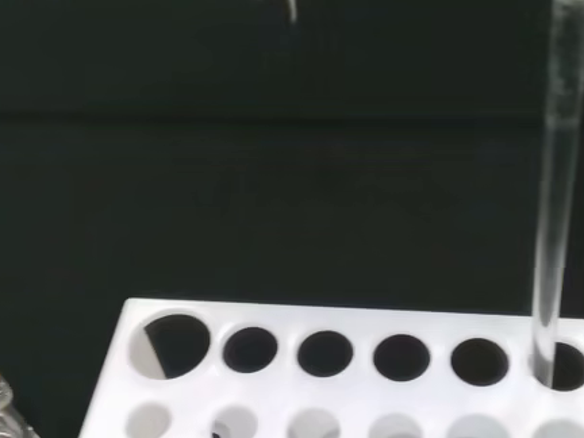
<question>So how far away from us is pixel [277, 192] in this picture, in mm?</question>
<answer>about 484 millimetres</answer>
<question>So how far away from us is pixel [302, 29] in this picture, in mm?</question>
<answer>about 585 millimetres</answer>
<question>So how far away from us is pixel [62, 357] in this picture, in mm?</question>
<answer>about 424 millimetres</answer>
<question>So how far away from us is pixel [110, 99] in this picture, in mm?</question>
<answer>about 554 millimetres</answer>
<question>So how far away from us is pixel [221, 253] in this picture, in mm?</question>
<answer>about 458 millimetres</answer>
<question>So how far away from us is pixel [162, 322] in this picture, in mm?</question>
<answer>about 329 millimetres</answer>
